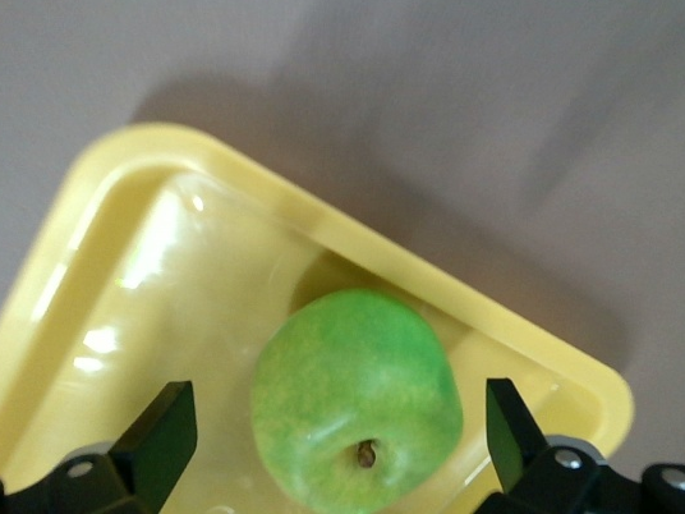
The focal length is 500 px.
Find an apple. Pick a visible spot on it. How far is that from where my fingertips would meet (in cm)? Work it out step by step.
Where the fingertips would meet: pixel (340, 389), depth ~ 16.4 cm
Apple: pixel (358, 399), depth ~ 16.4 cm
Forward = object depth - fingertip depth = 16.4 - 16.4 = 0.0 cm
Right of the fingertips ~ 0.6 cm
Down from the fingertips ~ 0.4 cm
Total distance = sqrt(forward**2 + right**2 + down**2) = sqrt(0.0**2 + 0.6**2 + 0.4**2) = 0.7 cm
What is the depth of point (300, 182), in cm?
20.6
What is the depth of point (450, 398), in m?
0.180
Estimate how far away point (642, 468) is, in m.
0.291
